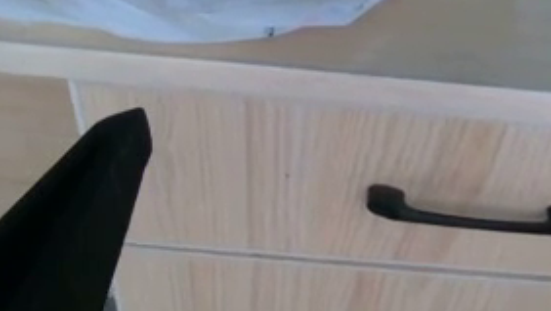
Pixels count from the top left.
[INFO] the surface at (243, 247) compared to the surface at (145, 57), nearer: the surface at (145, 57)
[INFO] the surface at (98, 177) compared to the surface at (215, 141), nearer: the surface at (98, 177)
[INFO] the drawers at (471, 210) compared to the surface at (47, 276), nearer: the surface at (47, 276)
